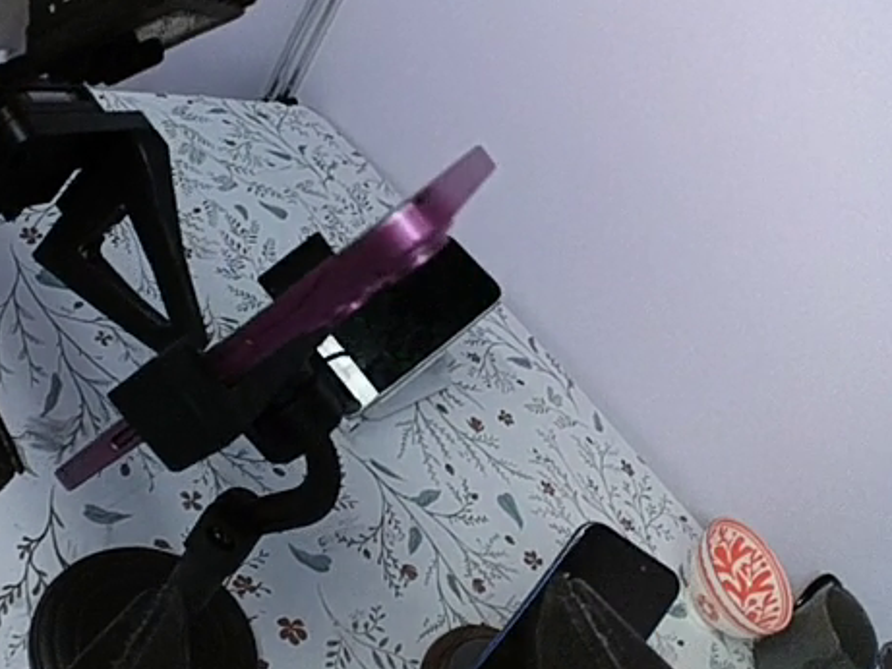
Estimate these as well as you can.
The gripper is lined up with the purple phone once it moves 9 mm to the right and 46 mm up.
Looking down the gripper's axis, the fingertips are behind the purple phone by 44 mm.
